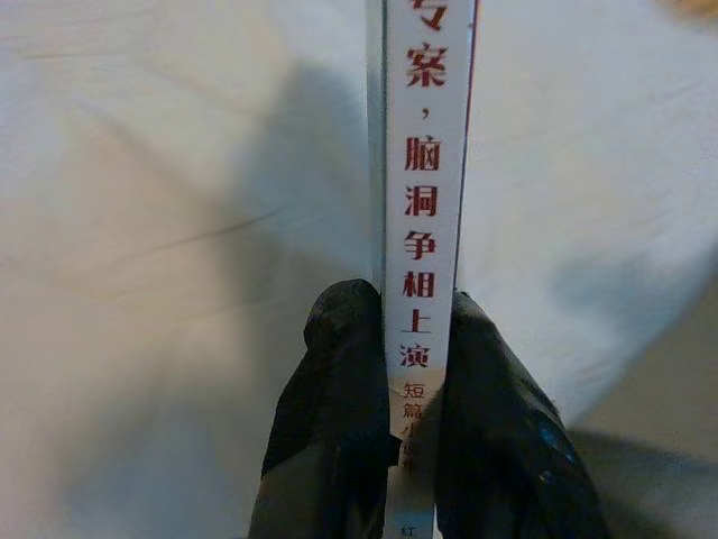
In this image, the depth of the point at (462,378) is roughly 2.6 inches.
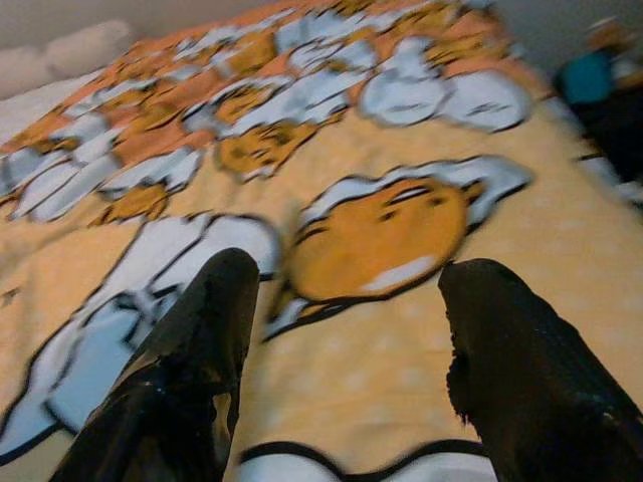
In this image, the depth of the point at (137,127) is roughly 25.1 inches.
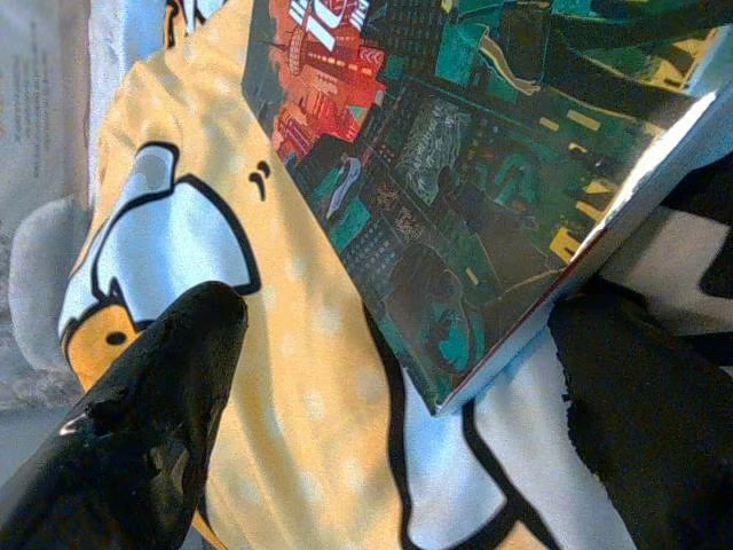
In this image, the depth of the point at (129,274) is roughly 9.3 inches.
